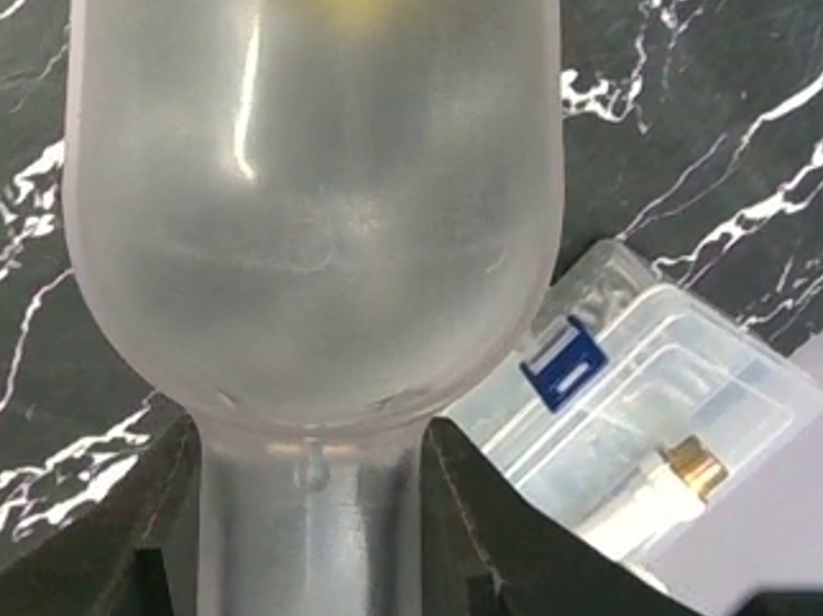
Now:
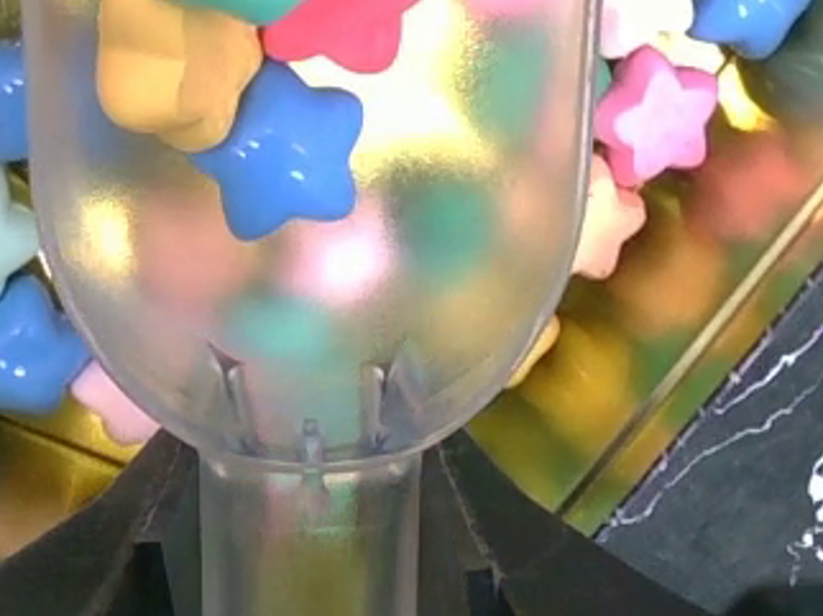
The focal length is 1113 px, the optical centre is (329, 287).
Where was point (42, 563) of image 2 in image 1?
on the gripper
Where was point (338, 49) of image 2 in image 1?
out of view
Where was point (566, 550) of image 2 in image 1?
on the gripper
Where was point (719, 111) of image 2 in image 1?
out of view
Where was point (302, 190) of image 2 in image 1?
out of view
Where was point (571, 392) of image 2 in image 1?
out of view
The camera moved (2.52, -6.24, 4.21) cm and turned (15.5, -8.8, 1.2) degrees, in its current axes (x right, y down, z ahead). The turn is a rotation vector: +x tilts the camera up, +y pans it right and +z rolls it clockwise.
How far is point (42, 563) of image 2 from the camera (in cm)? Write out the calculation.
Match in image 1: it moves with the camera, so can't triangulate
Depth by eye: about 9.2 cm
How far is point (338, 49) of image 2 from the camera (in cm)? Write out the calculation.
Match in image 1: out of view, so can't triangulate
Depth by eye: about 10.8 cm
